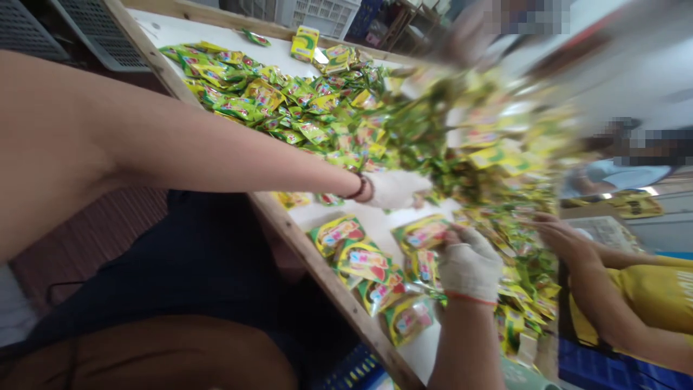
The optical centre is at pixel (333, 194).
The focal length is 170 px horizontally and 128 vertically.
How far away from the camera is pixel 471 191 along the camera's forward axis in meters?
0.502

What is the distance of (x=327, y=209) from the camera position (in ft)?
0.964

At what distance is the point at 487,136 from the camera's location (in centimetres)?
42.1

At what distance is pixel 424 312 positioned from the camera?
0.273 metres

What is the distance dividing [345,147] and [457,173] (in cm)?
36.6

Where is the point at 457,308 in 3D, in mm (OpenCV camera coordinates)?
(160, 195, 220)

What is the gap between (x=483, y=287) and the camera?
0.209 metres

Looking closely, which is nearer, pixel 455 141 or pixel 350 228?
pixel 350 228

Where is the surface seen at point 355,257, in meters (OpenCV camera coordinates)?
(0.030, 0.117, 0.238)

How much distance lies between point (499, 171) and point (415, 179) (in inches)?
13.20

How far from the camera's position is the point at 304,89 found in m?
0.344

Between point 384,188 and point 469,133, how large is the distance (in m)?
0.394

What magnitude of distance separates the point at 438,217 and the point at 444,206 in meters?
0.210

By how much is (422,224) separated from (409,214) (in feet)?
0.410

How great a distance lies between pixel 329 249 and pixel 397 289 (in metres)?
0.143

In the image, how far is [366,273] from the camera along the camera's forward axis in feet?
0.779

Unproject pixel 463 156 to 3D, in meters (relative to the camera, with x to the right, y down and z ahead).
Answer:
(0.335, -0.127, 0.439)

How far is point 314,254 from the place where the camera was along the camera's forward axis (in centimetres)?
23.3

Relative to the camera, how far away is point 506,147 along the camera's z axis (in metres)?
0.431
